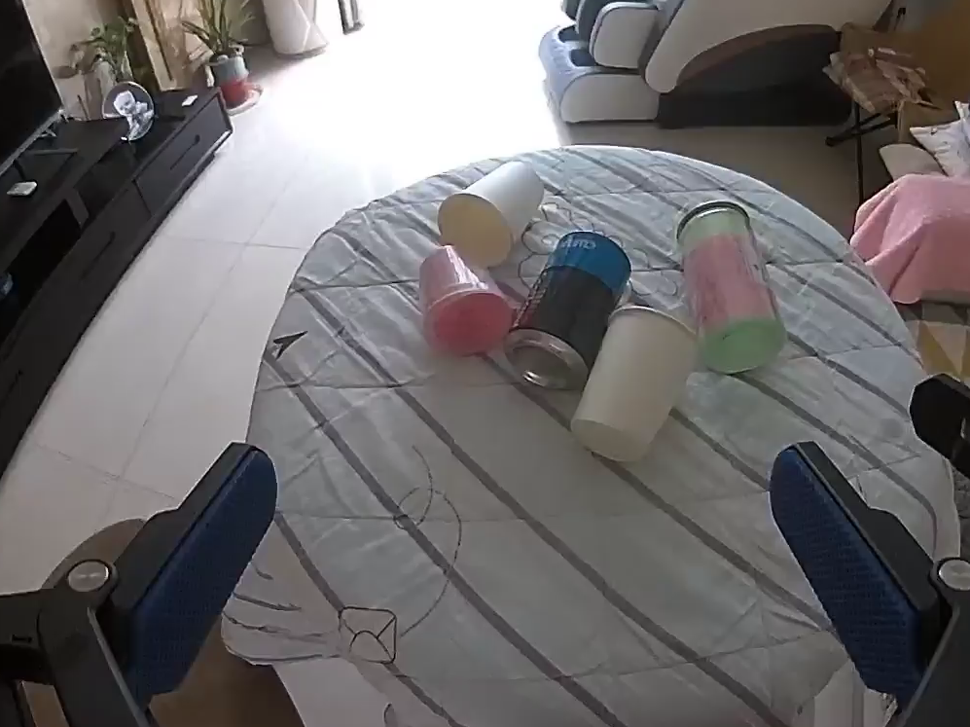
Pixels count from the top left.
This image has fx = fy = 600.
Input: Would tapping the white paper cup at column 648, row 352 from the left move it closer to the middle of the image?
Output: No.
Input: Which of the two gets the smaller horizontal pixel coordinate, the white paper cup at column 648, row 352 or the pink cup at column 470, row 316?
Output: The pink cup.
